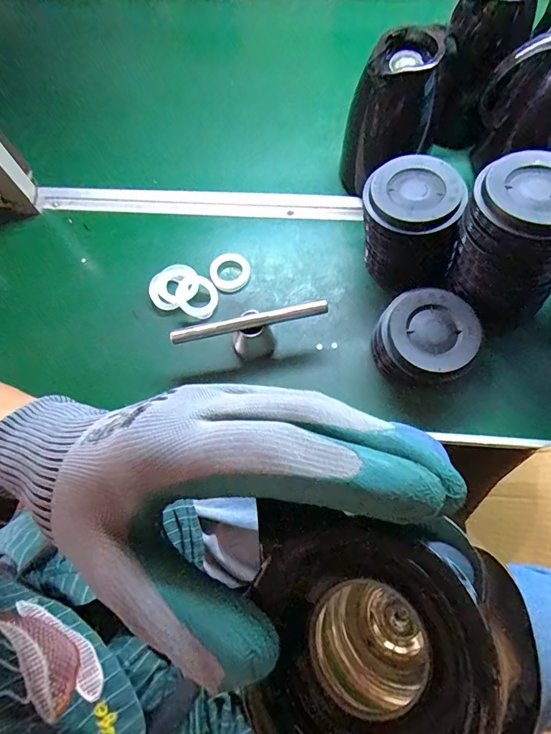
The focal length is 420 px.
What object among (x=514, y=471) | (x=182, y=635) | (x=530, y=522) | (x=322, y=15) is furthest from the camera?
(x=322, y=15)

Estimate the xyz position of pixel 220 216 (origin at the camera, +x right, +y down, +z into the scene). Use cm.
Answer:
(-8.9, -24.1, 67.1)

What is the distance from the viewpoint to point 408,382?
0.591 m

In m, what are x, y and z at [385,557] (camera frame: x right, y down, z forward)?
(0.040, 0.069, 0.152)

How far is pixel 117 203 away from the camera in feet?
2.179

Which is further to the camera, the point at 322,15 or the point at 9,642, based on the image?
the point at 322,15

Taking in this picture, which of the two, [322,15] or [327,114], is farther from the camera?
[327,114]

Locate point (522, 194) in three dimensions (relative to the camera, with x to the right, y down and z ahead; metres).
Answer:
(0.264, -0.185, 0.449)

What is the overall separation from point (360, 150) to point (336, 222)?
10.7cm

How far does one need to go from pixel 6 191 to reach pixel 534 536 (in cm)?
86.0

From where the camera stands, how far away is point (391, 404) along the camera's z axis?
593 millimetres

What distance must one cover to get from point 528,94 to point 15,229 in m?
0.803

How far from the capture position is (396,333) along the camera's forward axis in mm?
523

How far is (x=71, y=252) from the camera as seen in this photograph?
70.2 cm

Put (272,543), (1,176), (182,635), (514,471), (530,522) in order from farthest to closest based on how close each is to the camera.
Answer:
1. (1,176)
2. (514,471)
3. (530,522)
4. (272,543)
5. (182,635)

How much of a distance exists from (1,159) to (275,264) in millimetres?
387

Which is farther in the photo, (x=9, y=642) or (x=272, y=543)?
(x=9, y=642)

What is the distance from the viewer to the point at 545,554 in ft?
1.529

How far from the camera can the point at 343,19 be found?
907mm

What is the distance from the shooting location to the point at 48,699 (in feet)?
0.804

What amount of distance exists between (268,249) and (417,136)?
252mm

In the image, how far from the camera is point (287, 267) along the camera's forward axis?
624mm

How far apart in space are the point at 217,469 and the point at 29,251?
2.427 feet
